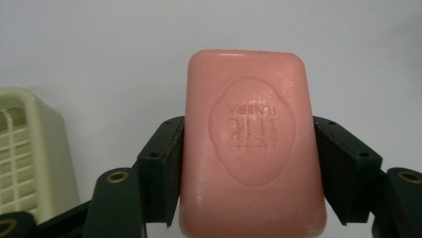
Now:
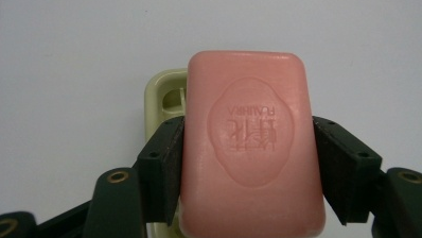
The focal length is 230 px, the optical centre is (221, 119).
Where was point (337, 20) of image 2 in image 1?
[170, 14]
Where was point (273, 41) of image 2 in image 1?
[91, 50]
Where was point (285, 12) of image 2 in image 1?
[113, 15]
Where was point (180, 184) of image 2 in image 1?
on the gripper
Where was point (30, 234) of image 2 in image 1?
on the gripper
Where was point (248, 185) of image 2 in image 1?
moved
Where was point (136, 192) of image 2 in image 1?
on the gripper
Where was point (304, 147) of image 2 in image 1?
moved
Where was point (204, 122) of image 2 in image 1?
moved
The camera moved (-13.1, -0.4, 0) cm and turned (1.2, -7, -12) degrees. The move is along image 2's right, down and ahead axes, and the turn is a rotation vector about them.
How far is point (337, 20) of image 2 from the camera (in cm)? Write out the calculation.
In image 1: (170, 14)
Lens distortion: small
Without the rotation = (170, 14) rotated by (-1.2, 7, 12) degrees = (221, 16)
Shift in x = 221 - 337 = -116 px
Pixels from centre = 221 - 221 = 0 px
Depth = (focal length × move right - pixels from centre × move ahead) / shift = (230 × (-13.1) - 0 × 0) / (-116) = (-3013 - 0) / (-116) = -3013 / (-116) = 26.0 cm
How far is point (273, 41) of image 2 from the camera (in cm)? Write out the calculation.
In image 1: (91, 50)
Lens distortion: small
Without the rotation = (91, 50) rotated by (-1.2, 7, 12) degrees = (142, 38)
Shift in x = 142 - 273 = -131 px
Pixels from centre = 142 - 221 = -79 px
Depth = (focal length × move right - pixels from centre × move ahead) / shift = (230 × (-13.1) - (-79) × 0) / (-131) = (-3013 - 0) / (-131) = -3013 / (-131) = 23.0 cm
